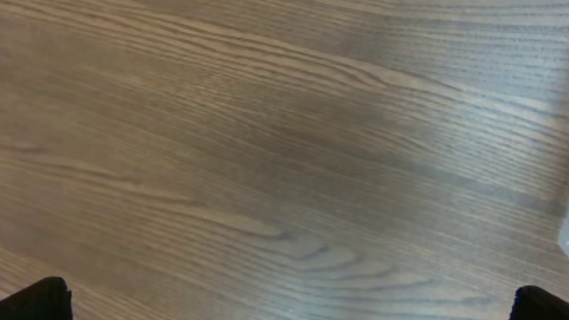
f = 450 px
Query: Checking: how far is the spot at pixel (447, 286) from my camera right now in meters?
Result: 0.382 m
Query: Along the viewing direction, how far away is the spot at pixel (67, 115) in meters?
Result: 0.456 m
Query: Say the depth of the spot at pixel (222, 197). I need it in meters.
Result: 0.423 m
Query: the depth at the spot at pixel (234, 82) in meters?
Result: 0.407 m
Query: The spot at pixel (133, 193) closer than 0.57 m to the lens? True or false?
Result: true
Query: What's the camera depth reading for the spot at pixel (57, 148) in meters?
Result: 0.463 m
